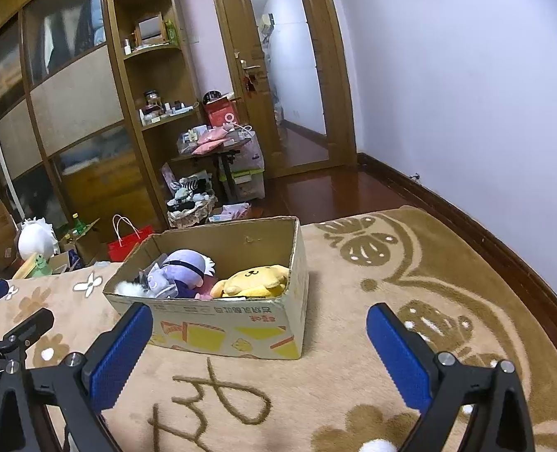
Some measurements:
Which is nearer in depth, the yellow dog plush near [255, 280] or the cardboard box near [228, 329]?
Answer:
the cardboard box
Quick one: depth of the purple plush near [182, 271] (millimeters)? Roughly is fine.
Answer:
319 mm
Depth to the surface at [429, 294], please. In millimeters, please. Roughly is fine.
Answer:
310 mm
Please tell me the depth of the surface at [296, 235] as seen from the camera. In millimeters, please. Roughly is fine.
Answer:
293 mm
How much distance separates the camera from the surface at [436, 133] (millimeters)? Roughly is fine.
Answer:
1132 mm
